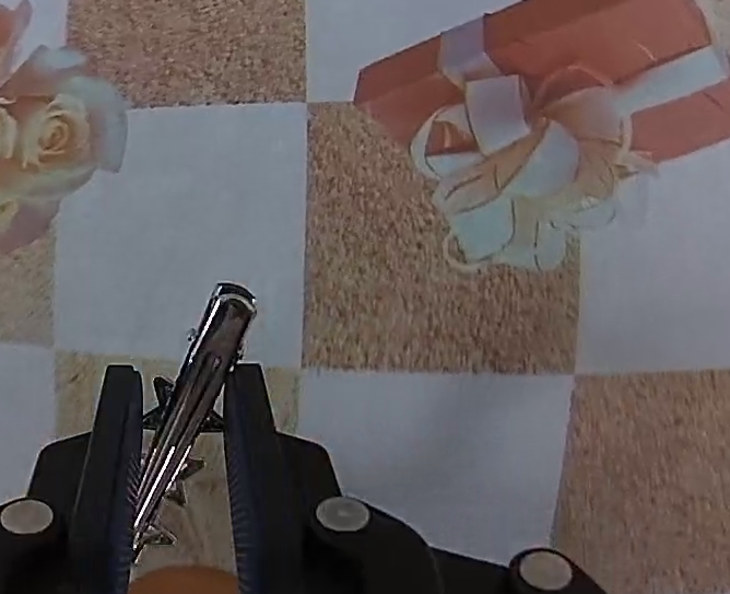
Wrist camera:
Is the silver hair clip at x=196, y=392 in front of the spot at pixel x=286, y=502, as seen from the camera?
no
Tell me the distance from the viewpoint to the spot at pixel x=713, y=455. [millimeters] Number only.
155
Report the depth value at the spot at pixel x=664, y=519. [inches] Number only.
6.2
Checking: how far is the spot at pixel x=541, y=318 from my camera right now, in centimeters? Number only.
15.6
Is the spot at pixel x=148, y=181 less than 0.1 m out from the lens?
no
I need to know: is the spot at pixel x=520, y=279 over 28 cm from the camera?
no
